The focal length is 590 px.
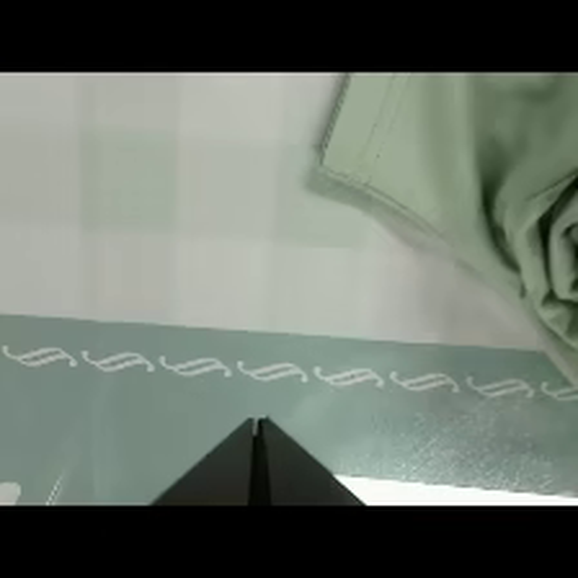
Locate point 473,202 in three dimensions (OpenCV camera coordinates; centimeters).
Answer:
(10.6, -5.7, 28.2)

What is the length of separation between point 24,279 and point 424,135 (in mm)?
203

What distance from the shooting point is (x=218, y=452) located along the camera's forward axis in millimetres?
163

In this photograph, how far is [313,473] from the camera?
149mm

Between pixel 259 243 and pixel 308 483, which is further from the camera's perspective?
pixel 259 243

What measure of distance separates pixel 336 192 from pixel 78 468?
207mm

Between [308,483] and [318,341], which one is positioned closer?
[308,483]

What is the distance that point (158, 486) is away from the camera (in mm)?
341

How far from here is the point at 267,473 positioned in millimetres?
165

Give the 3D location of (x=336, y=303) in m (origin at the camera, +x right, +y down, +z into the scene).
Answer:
(0.044, -0.009, 0.301)

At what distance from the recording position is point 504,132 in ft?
0.885

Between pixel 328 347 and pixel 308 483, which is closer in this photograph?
pixel 308 483

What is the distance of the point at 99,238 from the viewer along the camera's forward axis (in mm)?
285

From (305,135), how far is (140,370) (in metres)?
0.145

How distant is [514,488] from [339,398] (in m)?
0.121

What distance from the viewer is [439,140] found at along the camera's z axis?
10.69 inches

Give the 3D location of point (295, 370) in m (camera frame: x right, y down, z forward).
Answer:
(0.024, 0.026, 0.315)

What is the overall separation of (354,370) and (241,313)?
69mm

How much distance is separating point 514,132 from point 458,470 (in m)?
0.185

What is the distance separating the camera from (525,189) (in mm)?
275

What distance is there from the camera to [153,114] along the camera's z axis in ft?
0.866
